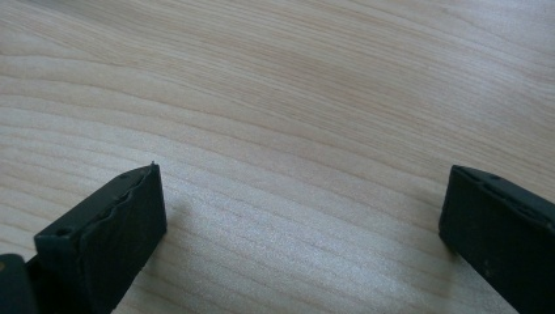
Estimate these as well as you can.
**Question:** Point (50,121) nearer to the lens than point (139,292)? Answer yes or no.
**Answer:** no

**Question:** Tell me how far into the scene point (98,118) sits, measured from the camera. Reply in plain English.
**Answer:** The camera is 11.6 centimeters from point (98,118).

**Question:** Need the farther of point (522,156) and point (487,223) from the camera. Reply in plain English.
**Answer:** point (522,156)

